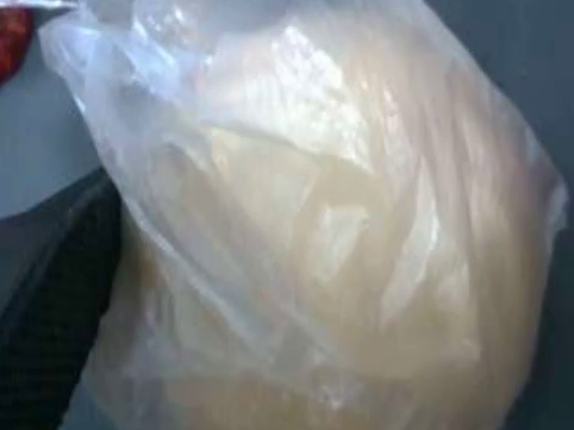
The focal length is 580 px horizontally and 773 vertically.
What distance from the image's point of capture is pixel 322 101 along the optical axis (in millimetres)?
94

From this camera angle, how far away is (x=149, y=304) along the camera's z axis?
0.107 meters

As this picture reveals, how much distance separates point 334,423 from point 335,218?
2.5 cm

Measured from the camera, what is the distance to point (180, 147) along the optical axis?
0.098 m

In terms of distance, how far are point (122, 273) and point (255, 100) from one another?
0.036 meters

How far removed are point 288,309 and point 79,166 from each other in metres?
0.076

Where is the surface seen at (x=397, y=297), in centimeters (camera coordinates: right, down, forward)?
(1.8, 1.0, 9.2)

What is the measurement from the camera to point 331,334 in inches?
3.68

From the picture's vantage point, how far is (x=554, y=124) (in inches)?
6.39

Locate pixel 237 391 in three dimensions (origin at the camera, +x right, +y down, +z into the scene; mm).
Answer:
(-8, 21, 97)

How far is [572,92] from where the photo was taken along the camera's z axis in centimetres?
16.7

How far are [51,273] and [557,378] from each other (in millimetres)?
111

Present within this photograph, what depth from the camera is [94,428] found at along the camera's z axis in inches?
4.93

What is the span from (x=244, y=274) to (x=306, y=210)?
0.013 m

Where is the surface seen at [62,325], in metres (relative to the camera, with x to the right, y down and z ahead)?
(-0.034, 0.013, 0.094)

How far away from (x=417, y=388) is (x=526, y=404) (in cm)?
5.0

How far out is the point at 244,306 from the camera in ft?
0.320

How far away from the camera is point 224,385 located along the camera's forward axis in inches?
3.86
